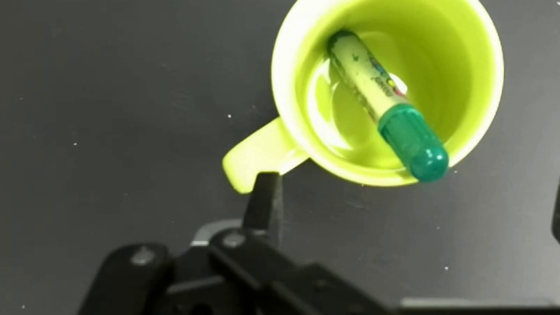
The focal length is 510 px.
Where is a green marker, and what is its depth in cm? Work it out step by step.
Pixel: (404, 130)
Edges: (372, 117), (402, 94)
Span in pixels = √((402 - 372)² + (117 - 94)²) = 38 px
Physical span ≈ 1.5 cm
Depth = focal length · physical span / span in pixels = 510 · 1.5 / 38 = 20.1 cm
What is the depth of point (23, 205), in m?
0.288
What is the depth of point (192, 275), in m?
0.112
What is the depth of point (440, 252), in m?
0.279
